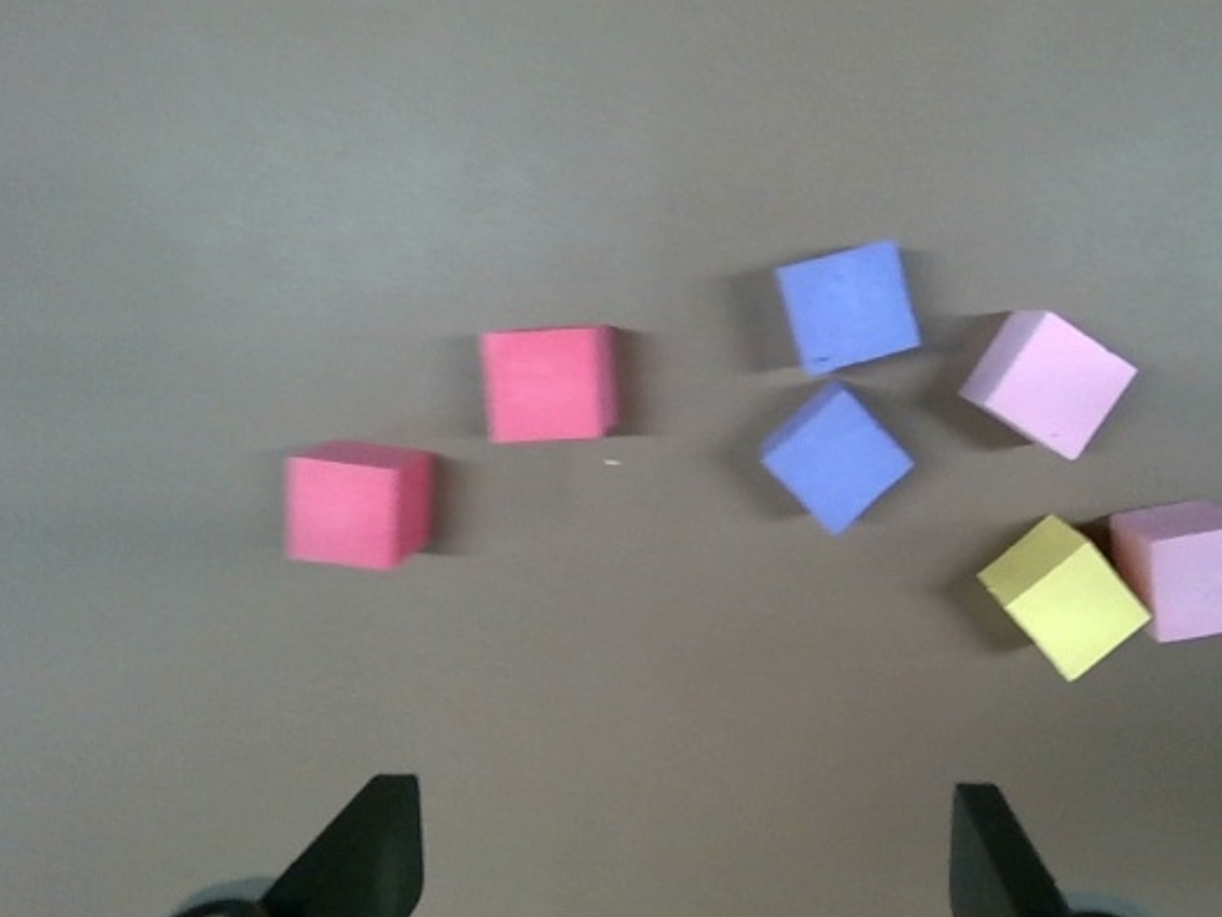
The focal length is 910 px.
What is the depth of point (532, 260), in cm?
53.2
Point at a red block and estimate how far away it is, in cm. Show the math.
Pixel: (357, 502)
Endpoints: (285, 506), (434, 506)
Size in pixels = 434 - 285 = 149 px
Physical size ~ 8.5 cm
Distance from the camera = focal length * physical size / size in pixels = 910 * 8.5 / 149 = 51.9 cm
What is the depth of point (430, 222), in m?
0.527
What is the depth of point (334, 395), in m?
0.548
